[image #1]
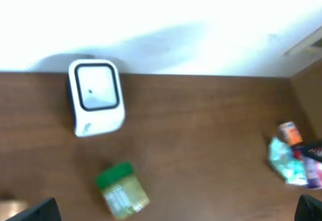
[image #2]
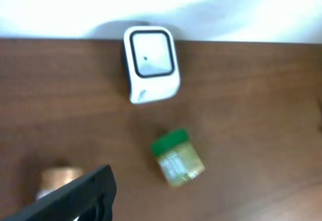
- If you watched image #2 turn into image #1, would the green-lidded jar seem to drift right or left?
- left
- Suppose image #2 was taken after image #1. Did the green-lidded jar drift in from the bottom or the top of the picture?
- the bottom
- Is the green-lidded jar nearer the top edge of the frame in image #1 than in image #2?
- no
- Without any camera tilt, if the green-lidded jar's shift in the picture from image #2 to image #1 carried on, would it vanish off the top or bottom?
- bottom
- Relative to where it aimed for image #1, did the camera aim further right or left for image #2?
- left
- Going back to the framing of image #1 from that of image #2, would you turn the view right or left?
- right
